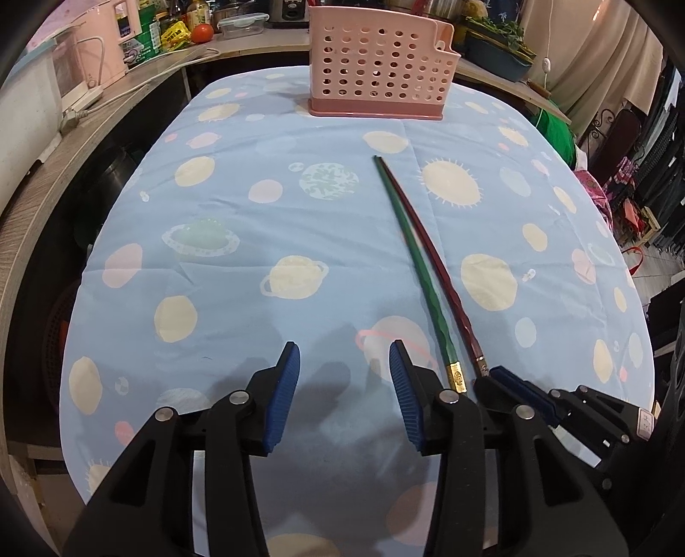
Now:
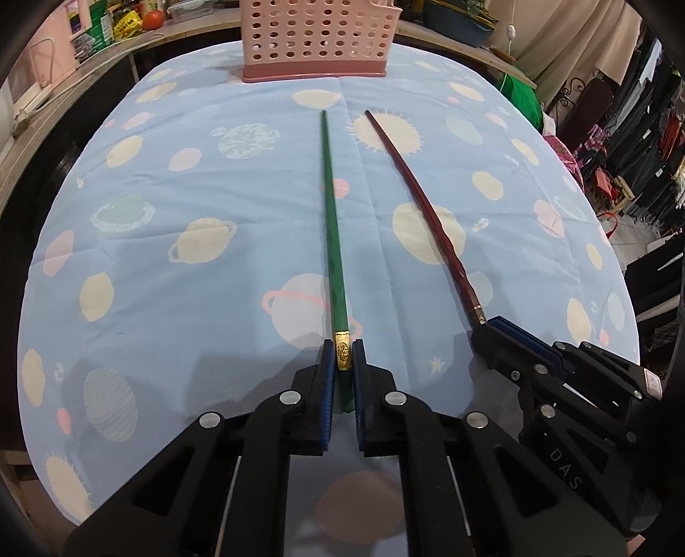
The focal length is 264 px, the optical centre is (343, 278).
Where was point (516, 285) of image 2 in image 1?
[554, 328]
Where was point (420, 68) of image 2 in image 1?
[471, 110]
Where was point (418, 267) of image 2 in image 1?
[481, 313]
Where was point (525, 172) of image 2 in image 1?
[565, 221]
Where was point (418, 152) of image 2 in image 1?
[478, 204]
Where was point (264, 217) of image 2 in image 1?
[353, 260]
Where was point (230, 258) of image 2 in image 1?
[325, 297]
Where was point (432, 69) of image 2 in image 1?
[481, 111]
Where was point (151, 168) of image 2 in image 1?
[230, 195]
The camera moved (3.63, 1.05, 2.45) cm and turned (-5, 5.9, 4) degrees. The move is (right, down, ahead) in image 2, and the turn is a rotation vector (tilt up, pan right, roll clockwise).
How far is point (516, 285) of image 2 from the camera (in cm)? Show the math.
Same point in image 1: (554, 328)
Lens distortion: too large to triangulate
Depth by eye ≈ 16.2 cm
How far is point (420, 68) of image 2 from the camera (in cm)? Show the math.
Same point in image 1: (471, 110)
Lens distortion: too large to triangulate
Depth by eye ≈ 31.3 cm
